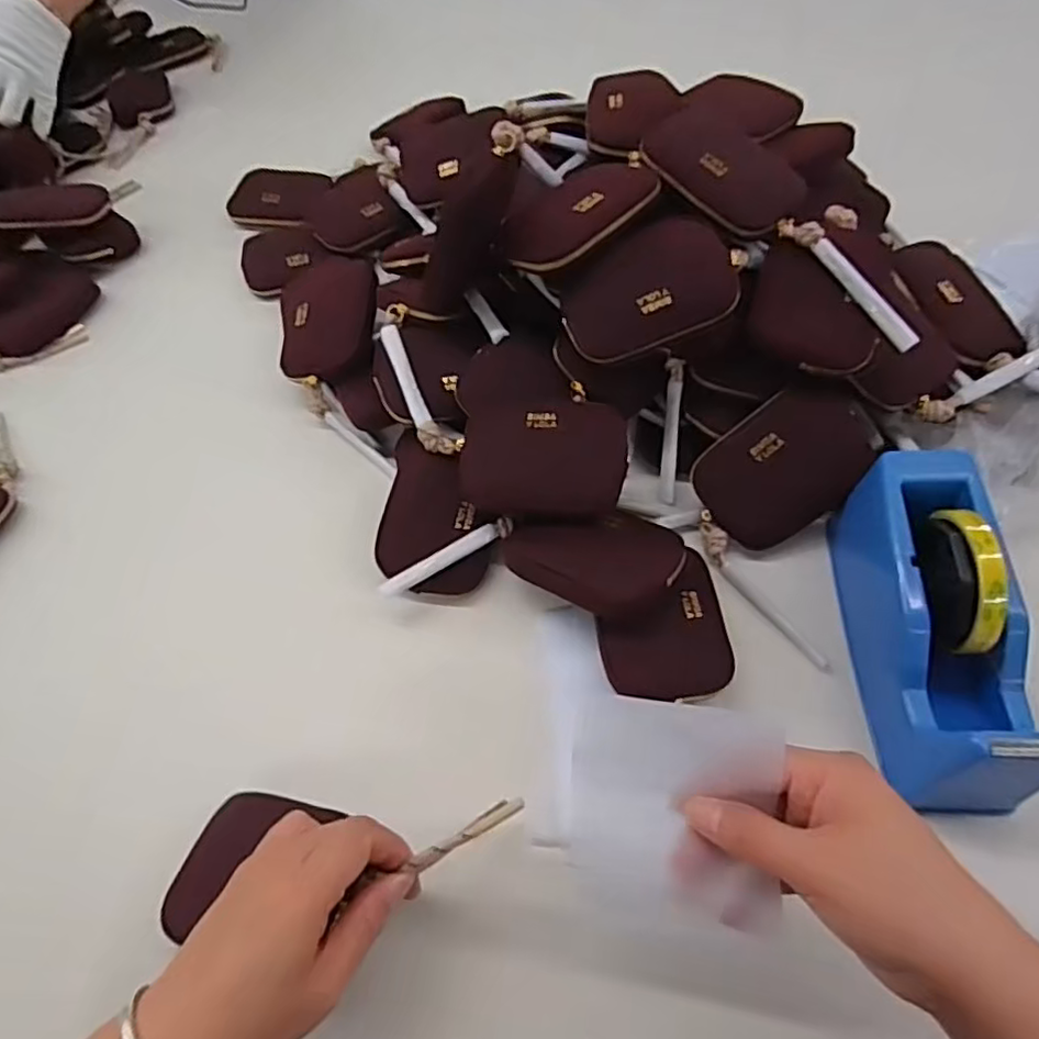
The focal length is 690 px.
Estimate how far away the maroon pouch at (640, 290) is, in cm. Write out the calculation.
Edge pixels: (566, 333), (730, 251)
Real size ≈ 12.8 cm
Apparent size = sqrt((730 - 566)^2 + (333 - 251)^2) = 183 px
Distance = focal length * real size / apparent size = 690 * 12.8 / 183 = 48.3 cm
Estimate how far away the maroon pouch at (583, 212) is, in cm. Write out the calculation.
Edge pixels: (512, 266), (645, 167)
Real size ≈ 11.8 cm
Apparent size = sqrt((645 - 512)^2 + (266 - 167)^2) = 166 px
Distance = focal length * real size / apparent size = 690 * 11.8 / 166 = 49.0 cm
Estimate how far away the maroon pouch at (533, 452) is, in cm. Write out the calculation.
Edge pixels: (459, 460), (627, 460)
Real size ≈ 11.9 cm
Apparent size = 627 - 459 = 168 px
Distance = focal length * real size / apparent size = 690 * 11.9 / 168 = 48.9 cm
